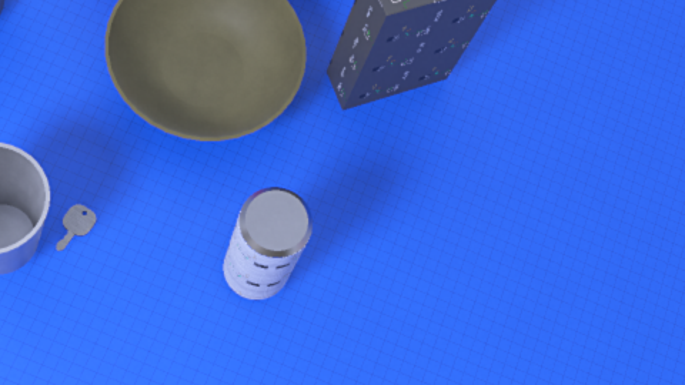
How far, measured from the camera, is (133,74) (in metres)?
1.02

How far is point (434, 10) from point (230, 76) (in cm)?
21.4

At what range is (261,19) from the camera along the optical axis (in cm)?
105.7

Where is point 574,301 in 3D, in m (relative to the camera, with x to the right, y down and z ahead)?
(0.197, 0.093, 1.048)

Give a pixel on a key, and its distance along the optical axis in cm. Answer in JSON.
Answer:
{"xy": [76, 224], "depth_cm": 99.1}

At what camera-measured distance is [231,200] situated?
1023 mm

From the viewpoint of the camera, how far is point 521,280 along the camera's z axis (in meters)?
1.05

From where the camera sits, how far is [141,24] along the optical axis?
1039mm

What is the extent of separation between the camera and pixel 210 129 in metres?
1.02

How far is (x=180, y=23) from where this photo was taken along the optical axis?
105.9 cm

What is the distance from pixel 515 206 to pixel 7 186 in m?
0.42

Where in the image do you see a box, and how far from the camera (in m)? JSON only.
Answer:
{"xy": [414, 22], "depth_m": 0.928}

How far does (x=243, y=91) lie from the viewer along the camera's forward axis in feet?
3.45

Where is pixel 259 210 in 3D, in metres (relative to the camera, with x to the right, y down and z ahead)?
(-0.059, 0.013, 0.883)
